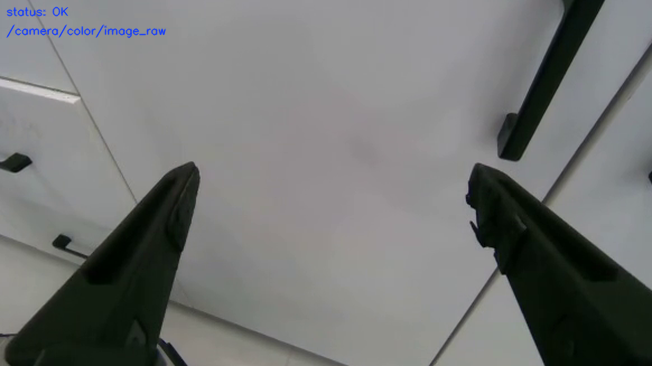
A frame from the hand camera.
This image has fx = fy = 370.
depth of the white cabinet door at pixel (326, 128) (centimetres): 26.6
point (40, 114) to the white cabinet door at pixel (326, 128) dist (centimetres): 33.0
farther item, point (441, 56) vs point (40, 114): point (40, 114)
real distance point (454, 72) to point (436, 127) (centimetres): 3.8
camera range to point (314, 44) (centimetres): 22.7
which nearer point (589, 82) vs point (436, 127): point (589, 82)
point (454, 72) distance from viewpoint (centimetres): 21.2
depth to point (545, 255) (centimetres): 8.5
